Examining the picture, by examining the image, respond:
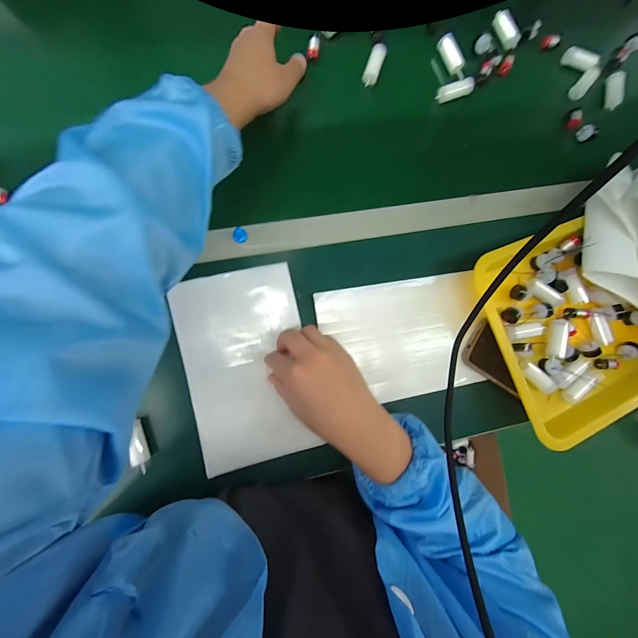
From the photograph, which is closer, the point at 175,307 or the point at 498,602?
the point at 498,602

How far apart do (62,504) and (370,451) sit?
22.2cm

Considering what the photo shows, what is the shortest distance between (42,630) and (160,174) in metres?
0.26

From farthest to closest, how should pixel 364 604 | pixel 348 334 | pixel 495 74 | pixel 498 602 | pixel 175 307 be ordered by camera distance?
pixel 495 74 → pixel 348 334 → pixel 175 307 → pixel 498 602 → pixel 364 604

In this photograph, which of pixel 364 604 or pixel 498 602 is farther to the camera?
pixel 498 602

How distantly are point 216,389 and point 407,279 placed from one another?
0.29 m

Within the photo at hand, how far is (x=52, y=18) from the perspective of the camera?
0.55m

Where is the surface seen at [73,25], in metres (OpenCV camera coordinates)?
(-0.484, -0.578, 0.573)

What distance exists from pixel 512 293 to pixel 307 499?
0.37m

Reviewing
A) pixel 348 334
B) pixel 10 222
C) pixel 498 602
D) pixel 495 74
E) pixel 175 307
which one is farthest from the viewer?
pixel 495 74

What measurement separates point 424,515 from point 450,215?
378mm

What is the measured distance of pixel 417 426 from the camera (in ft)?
1.02

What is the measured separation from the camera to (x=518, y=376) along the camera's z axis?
35.7cm

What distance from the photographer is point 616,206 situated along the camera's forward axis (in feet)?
1.21

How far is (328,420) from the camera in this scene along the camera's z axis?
0.28m

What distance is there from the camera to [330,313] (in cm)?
38.2

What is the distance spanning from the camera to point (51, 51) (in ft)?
1.88

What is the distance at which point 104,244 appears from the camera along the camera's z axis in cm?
18.3

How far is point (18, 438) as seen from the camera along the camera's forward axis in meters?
0.13

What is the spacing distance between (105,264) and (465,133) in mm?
523

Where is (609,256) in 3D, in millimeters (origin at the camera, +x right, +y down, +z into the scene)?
(380, -82, 380)

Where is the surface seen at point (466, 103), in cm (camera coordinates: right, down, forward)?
(23.0, -33.7, 45.5)

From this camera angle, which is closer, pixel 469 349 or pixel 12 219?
pixel 12 219
